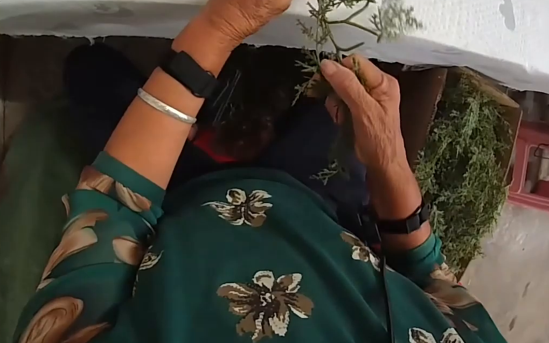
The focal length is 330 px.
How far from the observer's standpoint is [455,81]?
60.7cm

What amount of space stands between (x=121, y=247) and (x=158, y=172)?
0.286 ft

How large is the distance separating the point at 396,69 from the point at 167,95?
20.90 inches

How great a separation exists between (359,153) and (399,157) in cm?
4.0

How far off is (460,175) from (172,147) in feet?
1.932

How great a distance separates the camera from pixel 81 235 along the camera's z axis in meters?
0.243

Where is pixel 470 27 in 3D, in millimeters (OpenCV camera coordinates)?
(278, -182, 364)

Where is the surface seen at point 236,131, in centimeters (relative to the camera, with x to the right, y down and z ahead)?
(-9.7, -10.1, 82.9)

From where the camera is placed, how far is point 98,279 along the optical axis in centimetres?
21.7

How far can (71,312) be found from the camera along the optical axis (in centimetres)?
18.2

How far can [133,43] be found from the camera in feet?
1.820

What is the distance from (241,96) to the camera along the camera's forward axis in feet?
2.592

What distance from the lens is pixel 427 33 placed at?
1.186ft

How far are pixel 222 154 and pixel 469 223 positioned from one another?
0.644 metres

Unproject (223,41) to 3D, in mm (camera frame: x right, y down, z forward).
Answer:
(-47, -123, 293)

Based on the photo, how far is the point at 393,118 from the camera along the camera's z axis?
0.287m

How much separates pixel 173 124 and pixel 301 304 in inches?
7.91

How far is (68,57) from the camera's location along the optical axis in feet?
1.865
